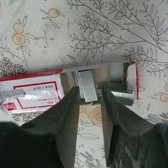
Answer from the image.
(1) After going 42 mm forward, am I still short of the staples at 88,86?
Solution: No
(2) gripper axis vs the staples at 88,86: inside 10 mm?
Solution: No
